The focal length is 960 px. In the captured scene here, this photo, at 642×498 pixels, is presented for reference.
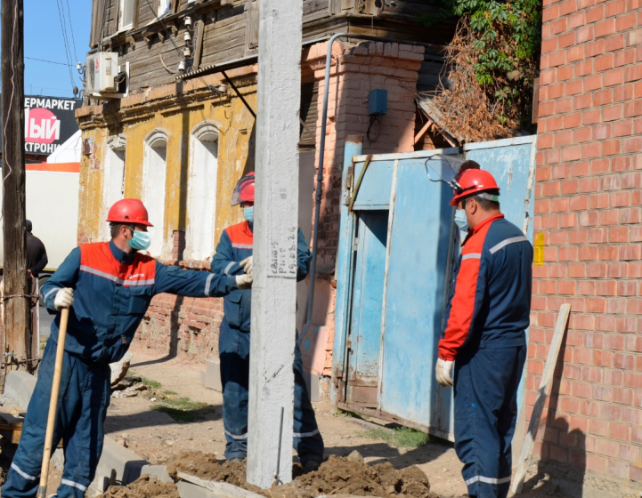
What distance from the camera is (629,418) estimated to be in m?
5.74

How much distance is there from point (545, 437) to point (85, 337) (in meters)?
3.10

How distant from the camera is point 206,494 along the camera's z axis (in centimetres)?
558

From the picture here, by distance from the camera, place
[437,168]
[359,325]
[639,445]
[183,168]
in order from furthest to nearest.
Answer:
1. [183,168]
2. [359,325]
3. [437,168]
4. [639,445]

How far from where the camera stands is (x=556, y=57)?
6.55 meters

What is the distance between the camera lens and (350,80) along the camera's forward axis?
10.0 metres

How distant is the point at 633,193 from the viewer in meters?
5.78

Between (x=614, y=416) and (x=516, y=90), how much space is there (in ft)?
16.9

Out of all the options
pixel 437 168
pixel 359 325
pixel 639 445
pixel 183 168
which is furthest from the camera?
pixel 183 168

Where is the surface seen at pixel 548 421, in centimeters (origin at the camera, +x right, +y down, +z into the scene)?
(153, 116, 642)

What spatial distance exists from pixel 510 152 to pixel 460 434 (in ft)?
9.34

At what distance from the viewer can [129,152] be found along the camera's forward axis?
16.2 meters

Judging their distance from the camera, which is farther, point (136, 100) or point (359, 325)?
point (136, 100)

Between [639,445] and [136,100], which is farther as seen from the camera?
[136,100]

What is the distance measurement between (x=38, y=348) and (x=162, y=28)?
19.4ft

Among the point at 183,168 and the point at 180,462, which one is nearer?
the point at 180,462

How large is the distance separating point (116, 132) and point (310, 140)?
6805mm

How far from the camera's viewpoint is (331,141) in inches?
399

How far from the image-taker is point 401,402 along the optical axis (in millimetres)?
8556

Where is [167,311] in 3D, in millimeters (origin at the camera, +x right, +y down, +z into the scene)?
(-2274, 932, 14209)

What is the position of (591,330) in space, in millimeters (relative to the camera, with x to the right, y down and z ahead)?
(1714, 516, 6061)

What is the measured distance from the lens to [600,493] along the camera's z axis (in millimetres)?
5902

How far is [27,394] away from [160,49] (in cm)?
720
